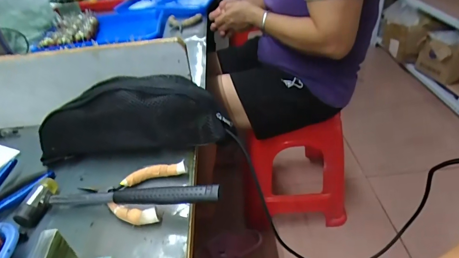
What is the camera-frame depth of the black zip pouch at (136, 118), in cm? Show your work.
Edge pixels: (41, 146), (233, 127)
Actual size across the view ≈ 28.0 cm
Apparent size = √((233 − 41)² + (146 − 127)²) = 193 px
Focal length ≈ 310 px
Distance = focal length × actual size / apparent size = 310 × 28.0 / 193 = 45.0 cm
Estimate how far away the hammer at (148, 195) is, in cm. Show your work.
Edge pixels: (15, 214), (219, 185)
Actual size across the view ≈ 24.7 cm
Apparent size = √((219 − 15)² + (214 − 185)²) = 206 px
Distance = focal length × actual size / apparent size = 310 × 24.7 / 206 = 37.2 cm
